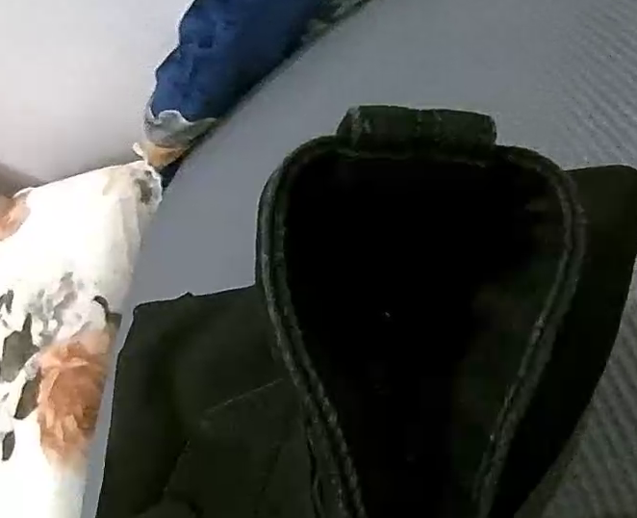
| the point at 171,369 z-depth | 0.265m |
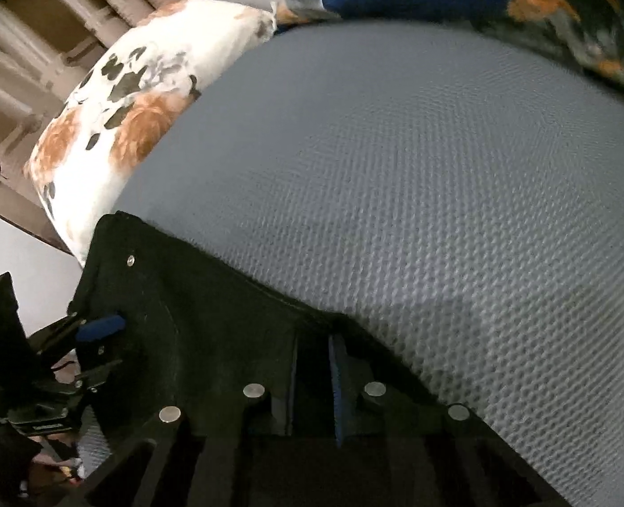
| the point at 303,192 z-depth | 0.199m |
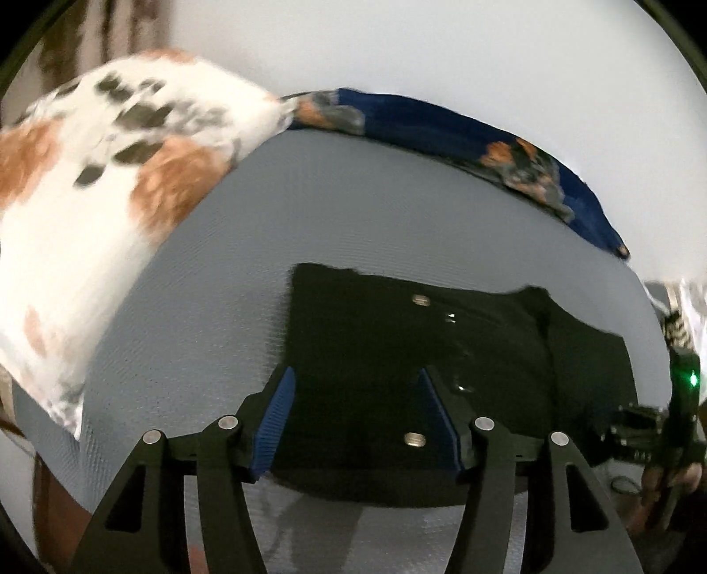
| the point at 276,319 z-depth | 0.238m |
